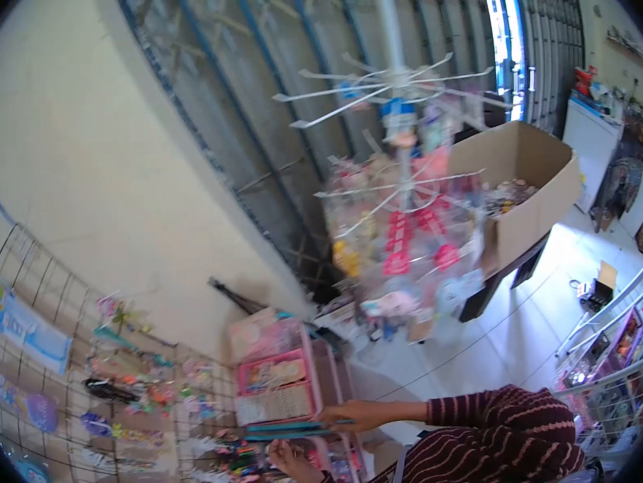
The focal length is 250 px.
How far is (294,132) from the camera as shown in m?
0.776

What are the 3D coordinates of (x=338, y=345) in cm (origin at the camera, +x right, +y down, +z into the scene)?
(9.3, 57.5, 128.6)

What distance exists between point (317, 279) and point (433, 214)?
0.893m

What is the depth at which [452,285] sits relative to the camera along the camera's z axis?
43.1cm

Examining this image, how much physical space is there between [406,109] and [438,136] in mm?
86

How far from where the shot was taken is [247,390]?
695 mm

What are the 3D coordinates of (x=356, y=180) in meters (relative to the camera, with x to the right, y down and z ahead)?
(0.085, -0.148, 0.583)

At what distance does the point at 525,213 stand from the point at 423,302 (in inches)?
15.58

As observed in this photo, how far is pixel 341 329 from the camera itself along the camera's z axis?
4.054ft

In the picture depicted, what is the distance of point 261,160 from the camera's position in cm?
77.0

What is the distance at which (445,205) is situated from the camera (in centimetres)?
47.7

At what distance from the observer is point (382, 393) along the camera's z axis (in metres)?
1.051

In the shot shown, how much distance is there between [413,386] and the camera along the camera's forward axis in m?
1.027

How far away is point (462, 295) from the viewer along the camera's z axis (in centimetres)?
44.2

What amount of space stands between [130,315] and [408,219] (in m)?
0.671

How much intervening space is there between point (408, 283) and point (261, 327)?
518 mm

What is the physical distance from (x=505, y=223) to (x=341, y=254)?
43.1 cm

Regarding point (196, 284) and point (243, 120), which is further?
point (196, 284)

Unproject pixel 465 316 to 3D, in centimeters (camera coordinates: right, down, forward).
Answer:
(77.4, 40.8, 112.7)
